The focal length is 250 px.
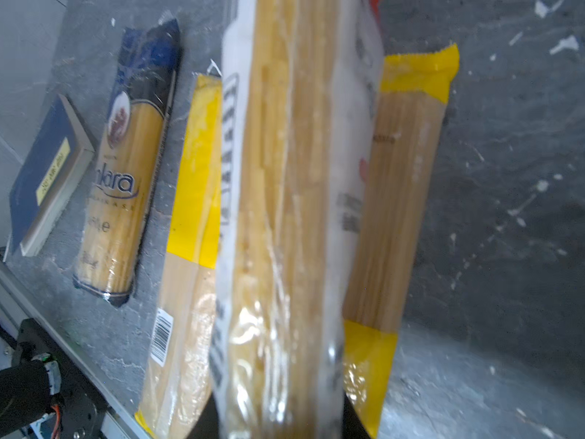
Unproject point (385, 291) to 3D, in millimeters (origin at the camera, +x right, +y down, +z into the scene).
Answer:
(53, 39, 144)

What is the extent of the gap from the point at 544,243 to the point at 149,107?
0.32 m

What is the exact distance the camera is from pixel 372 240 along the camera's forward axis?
0.483 feet

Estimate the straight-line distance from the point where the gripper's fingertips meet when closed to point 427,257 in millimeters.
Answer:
113

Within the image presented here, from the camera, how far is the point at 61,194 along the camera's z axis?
312 millimetres

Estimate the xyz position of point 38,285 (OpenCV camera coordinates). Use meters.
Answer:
(-0.368, 0.090, 0.338)

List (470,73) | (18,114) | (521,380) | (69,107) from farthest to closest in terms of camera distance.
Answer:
(18,114) > (69,107) > (470,73) > (521,380)

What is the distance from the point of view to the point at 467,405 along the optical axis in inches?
5.64

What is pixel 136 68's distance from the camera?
0.24 metres

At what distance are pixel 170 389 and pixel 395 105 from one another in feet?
0.82

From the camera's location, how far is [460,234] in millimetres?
152

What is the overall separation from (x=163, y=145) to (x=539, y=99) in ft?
0.97

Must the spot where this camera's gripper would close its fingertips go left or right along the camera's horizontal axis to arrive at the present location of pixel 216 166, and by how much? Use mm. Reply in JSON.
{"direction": "left", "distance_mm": 56}

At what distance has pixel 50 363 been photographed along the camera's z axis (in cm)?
28.0

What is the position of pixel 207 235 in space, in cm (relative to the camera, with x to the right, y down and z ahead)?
(-6.8, 1.2, 19.0)

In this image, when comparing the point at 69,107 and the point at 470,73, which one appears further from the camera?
the point at 69,107

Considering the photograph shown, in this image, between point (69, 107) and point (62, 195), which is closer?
point (62, 195)

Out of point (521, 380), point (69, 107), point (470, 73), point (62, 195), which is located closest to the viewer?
point (521, 380)

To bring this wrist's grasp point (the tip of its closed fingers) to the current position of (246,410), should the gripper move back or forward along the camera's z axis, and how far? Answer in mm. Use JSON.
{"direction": "back", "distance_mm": 48}

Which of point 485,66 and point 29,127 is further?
point 29,127

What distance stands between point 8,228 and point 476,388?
2.364ft

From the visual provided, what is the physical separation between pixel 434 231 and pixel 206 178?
16.8cm

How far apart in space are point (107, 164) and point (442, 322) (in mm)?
315

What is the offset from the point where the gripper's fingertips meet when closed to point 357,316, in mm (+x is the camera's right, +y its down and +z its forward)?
(43, 3, 53)

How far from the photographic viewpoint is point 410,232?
5.68 inches

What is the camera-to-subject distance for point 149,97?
236mm

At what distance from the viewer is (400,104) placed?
5.78 inches
